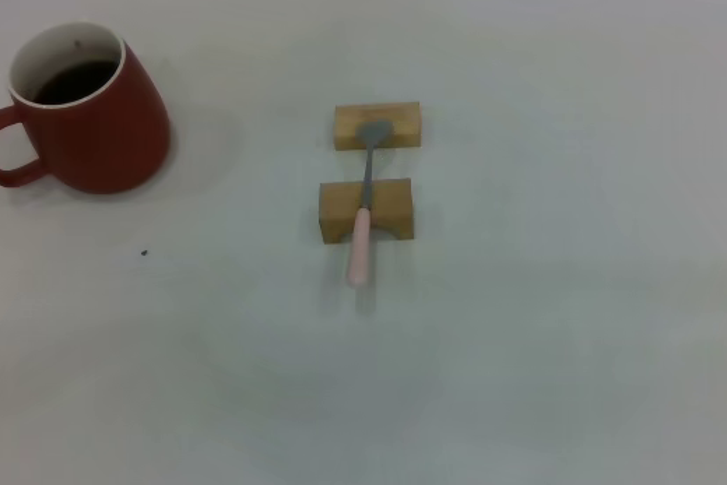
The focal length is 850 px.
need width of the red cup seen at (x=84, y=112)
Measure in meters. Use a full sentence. In reality, the red cup seen at (x=84, y=112) is 0.105 m wide.
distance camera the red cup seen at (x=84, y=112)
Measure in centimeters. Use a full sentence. From the lens, the red cup seen at (x=84, y=112) is about 54.0 cm away.
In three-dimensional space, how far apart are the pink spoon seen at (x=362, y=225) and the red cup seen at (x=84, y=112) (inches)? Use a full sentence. The distance from the pink spoon seen at (x=362, y=225) to the red cup seen at (x=84, y=112) is 7.4 in.
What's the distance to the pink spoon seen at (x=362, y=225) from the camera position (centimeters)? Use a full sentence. Looking through the camera, the pink spoon seen at (x=362, y=225) is about 54.8 cm away.
